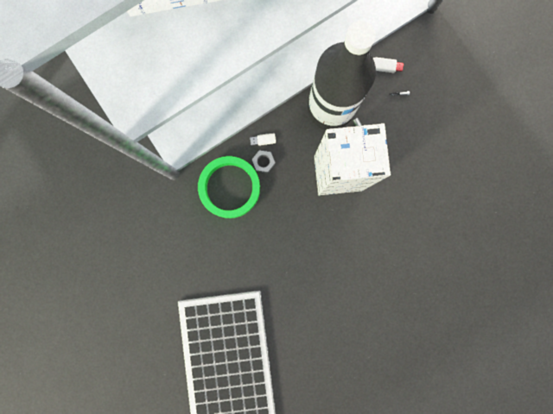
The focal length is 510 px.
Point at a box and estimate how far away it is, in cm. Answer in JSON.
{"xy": [352, 159], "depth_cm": 61.5}
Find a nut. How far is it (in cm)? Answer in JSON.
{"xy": [262, 154], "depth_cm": 81.0}
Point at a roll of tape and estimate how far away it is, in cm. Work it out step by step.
Position in the image: (214, 167)
Edge pixels: (215, 160), (242, 214)
Size in the image = √((242 - 215)² + (214 - 160)²) = 60 px
True size ≈ 9.6 cm
Distance from the camera = focal length · true size / size in the image = 510 · 9.6 / 60 = 81.6 cm
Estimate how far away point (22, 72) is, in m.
0.32
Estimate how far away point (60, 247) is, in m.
0.82
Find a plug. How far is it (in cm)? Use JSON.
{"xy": [387, 65], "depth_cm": 82.5}
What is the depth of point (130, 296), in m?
0.81
